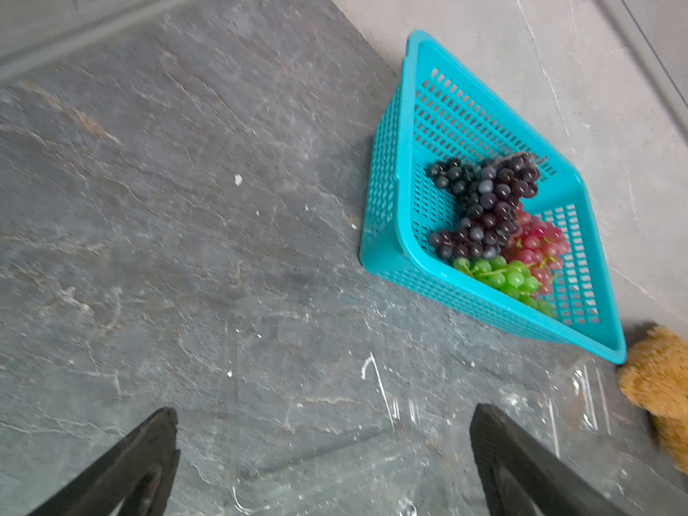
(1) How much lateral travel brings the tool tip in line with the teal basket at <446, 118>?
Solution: 15.3cm to the right
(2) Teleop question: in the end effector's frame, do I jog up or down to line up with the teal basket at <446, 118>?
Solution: up
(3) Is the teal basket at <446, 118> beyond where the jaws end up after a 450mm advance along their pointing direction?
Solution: nope
